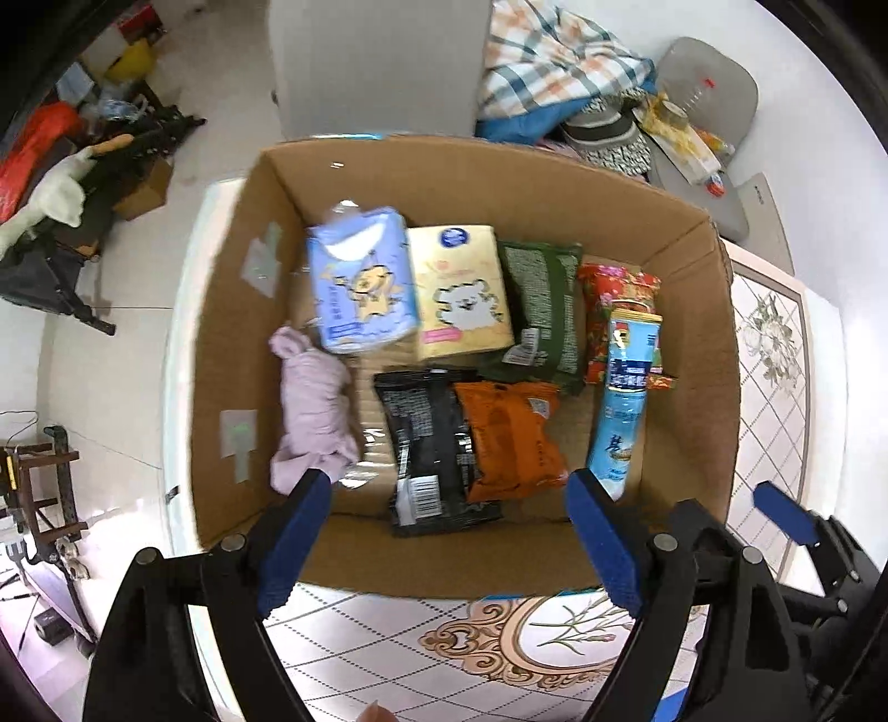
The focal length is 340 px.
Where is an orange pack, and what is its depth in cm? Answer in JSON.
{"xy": [506, 417], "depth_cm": 21.6}
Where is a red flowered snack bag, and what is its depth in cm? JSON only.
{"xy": [609, 286], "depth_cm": 24.4}
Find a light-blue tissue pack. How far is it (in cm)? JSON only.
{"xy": [359, 261], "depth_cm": 22.7}
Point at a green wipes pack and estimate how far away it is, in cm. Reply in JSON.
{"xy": [538, 271], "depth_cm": 22.7}
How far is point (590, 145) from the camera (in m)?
0.650
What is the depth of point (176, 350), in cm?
24.9
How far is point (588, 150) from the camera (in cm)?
67.3
